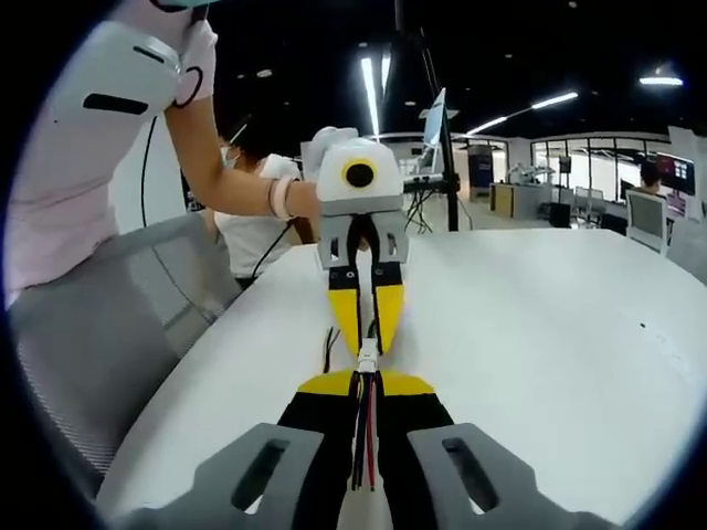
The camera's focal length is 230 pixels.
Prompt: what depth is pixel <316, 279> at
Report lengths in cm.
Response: 39.4cm

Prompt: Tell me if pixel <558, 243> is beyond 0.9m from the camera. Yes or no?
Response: no

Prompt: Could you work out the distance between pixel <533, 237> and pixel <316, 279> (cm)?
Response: 54.6cm

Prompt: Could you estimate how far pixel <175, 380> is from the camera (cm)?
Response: 17.0cm

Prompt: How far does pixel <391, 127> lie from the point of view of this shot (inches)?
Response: 195.9in

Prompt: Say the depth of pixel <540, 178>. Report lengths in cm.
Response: 362.1cm

